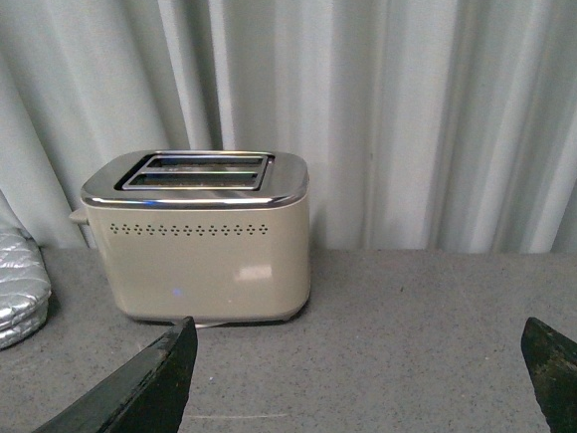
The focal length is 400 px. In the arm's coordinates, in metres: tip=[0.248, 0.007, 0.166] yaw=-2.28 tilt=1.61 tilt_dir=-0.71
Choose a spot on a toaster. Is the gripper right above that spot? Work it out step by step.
Toaster: pixel (202, 231)
Spot straight below the gripper: below the image
Error right in the image ≈ -0.136 m
Error up in the image ≈ 0.297 m
Image right, in the arm's axes = (cos(yaw), sin(yaw)) = (cos(-2.28), sin(-2.28)) = (-0.651, -0.759)
Image up, in the arm's axes = (-sin(yaw), cos(yaw)) = (0.759, -0.651)
Move = error right × image right + error up × image up = -0.136 × (-0.651, -0.759) + 0.297 × (0.759, -0.651) = (0.314, -0.090) m
Goal = tip + move = (0.248, 0.007) + (0.314, -0.090) = (0.562, -0.083) m
Length of the move = √(0.314² + (-0.090)²) = 0.327 m
Lined up (within 0.02 m)? 0.327 ≥ 0.02, so no
